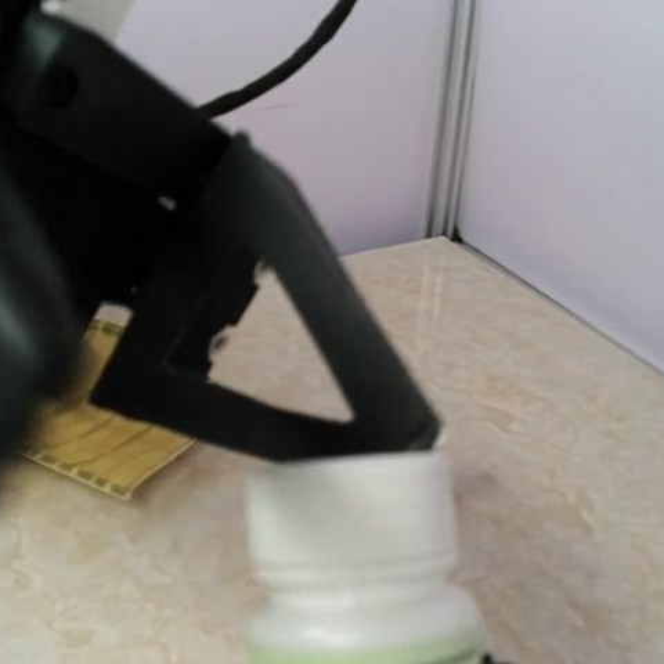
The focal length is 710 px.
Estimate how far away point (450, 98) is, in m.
0.876
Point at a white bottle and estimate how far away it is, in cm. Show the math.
Position in the image: (352, 536)
Endpoints: (252, 557), (457, 557)
Size in the image = 457 - 252 = 205 px
True size ≈ 2.3 cm
Depth = focal length · true size / size in the image = 710 · 2.3 / 205 = 8.0 cm
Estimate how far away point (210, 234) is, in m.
0.149
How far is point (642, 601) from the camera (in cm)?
43.0
